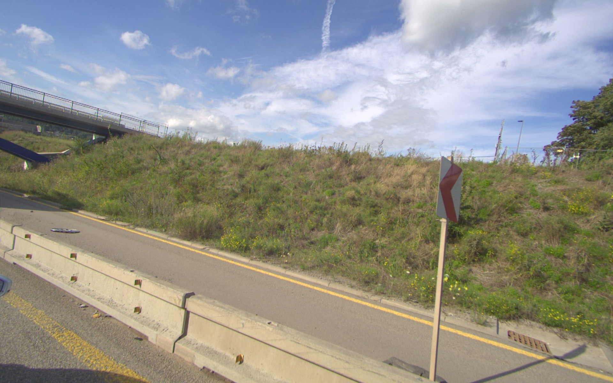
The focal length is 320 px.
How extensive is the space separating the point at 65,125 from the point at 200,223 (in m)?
37.8

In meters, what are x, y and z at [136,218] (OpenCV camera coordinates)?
(-5.92, 0.60, 10.87)

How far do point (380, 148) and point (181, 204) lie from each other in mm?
9367

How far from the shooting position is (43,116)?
34025 millimetres

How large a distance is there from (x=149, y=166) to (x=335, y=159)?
12434mm

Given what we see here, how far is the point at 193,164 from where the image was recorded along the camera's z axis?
58.7 feet

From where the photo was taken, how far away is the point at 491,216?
9614 mm

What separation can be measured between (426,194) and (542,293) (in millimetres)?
4677

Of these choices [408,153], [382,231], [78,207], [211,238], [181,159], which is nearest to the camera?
[211,238]

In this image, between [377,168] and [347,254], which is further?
[377,168]

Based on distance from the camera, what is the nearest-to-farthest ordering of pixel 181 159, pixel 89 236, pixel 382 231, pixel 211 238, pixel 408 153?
1. pixel 89 236
2. pixel 211 238
3. pixel 382 231
4. pixel 408 153
5. pixel 181 159

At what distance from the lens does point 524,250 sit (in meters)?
8.10

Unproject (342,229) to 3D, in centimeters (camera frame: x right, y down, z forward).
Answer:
(110, 92, 1007)

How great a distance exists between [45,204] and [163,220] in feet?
24.8

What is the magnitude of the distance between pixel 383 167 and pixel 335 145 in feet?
8.30

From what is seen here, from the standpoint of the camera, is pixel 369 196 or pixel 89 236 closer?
pixel 89 236

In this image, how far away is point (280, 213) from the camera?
38.1ft

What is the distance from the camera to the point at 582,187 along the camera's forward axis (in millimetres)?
9780

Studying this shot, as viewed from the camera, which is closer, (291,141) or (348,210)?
(348,210)

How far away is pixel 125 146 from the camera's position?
82.8 feet

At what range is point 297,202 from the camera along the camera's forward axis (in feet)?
40.4

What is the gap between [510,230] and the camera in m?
8.89

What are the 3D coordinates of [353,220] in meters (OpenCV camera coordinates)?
(1.42, 0.61, 9.82)
